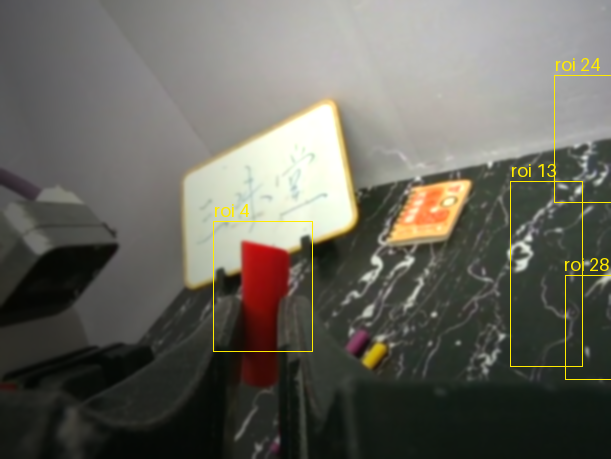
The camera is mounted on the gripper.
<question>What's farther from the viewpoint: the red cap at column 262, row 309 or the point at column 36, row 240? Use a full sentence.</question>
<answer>Comparing the red cap at column 262, row 309 with the point at column 36, row 240, the object at greater depth is the point at column 36, row 240.</answer>
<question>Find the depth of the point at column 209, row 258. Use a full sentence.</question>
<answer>The camera's distance to the point at column 209, row 258 comes out to 77.3 centimeters.</answer>
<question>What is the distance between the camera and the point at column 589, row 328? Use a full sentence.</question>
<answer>The point at column 589, row 328 lies at roughly 38.6 centimeters from the camera.</answer>
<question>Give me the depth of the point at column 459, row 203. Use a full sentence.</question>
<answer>The depth of the point at column 459, row 203 is 60.0 centimeters.</answer>
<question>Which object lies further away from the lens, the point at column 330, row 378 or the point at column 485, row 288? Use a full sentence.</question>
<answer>Between the point at column 330, row 378 and the point at column 485, row 288, the one lying at greater depth is the point at column 485, row 288.</answer>
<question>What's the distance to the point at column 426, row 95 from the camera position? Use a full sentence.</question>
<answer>Looking through the camera, the point at column 426, row 95 is about 67.1 centimeters away.</answer>
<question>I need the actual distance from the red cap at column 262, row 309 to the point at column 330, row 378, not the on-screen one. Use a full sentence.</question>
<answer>Measured point to point, the red cap at column 262, row 309 and the point at column 330, row 378 are 5.9 centimeters apart.</answer>
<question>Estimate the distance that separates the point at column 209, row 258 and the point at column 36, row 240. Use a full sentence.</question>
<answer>The point at column 209, row 258 and the point at column 36, row 240 are 61.4 centimeters apart.</answer>
